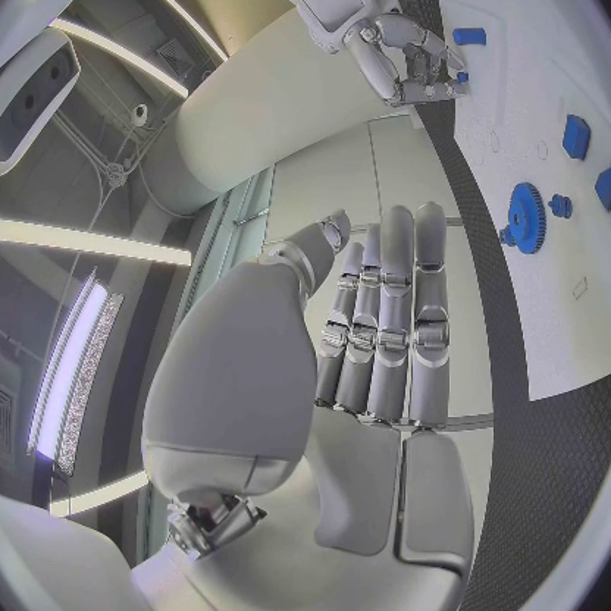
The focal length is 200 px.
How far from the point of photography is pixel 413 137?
1.058 metres

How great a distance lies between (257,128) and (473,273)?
1288 mm

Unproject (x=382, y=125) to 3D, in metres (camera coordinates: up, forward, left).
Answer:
(1.055, 1.182, -0.586)

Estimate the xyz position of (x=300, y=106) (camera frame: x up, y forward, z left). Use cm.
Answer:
(85.4, 86.3, 1.9)

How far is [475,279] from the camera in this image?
0.711m

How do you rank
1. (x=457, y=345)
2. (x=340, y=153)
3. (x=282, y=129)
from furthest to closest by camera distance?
(x=340, y=153) > (x=282, y=129) > (x=457, y=345)

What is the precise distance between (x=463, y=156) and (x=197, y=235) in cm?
162.9

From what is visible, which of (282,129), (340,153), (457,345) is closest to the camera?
(457,345)

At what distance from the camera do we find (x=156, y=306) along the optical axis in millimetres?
1339

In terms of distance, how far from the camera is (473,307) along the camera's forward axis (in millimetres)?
690

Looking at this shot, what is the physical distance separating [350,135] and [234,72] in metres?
0.893

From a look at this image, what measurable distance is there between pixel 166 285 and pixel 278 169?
47.48 inches

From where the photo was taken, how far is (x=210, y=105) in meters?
0.866

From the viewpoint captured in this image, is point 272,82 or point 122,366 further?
point 122,366

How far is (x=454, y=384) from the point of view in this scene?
660 millimetres

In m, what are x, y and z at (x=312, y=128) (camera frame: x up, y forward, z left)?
(0.818, 0.977, -0.046)

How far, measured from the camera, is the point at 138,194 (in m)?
1.225

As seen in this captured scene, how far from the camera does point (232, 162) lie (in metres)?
1.143

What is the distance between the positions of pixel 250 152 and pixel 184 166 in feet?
1.669

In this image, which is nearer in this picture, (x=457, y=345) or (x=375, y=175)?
(x=457, y=345)

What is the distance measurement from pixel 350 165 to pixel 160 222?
5.048ft

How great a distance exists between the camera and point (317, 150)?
1349mm
